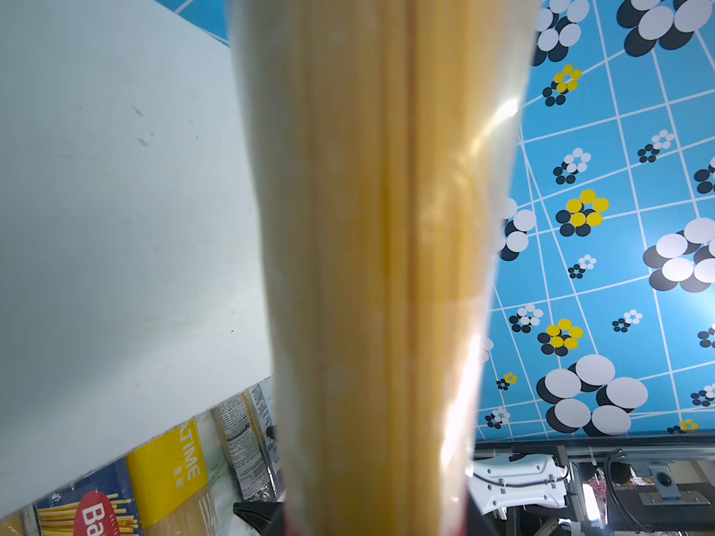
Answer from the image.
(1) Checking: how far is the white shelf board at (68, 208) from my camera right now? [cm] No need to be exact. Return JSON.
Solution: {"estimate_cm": 11}
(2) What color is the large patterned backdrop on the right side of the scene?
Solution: The backdrop is bright blue.
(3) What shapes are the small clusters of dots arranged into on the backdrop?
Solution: Flower shapes
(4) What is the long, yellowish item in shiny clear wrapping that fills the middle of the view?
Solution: It looks like a clear plastic packet of dry, spaghetti-like sticks.
